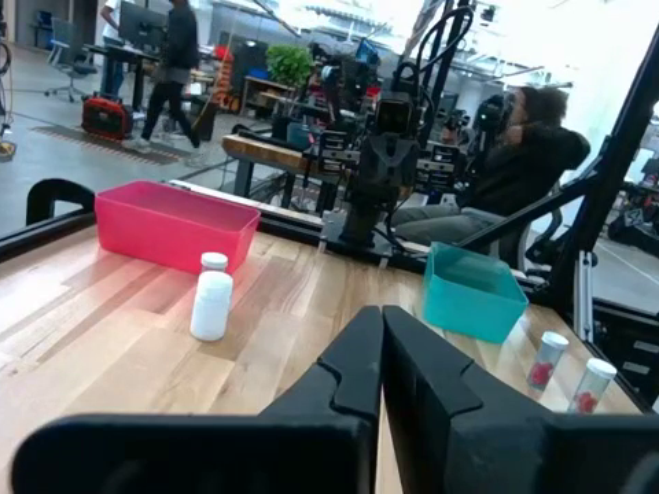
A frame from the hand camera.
Q: gripper aperture needed for the white bottle at (214, 281), in centimetres?
A: 3.1
Q: How much distance separates the camera from the white bottle at (214, 281), in centimetres?
A: 42.2
Q: Depth reading at the white cap at (553, 338), in centimetres?
A: 49.3
Q: From the image, estimate how long the white bottle at (214, 281) really is. Report lengths in centimetres.
A: 6.8
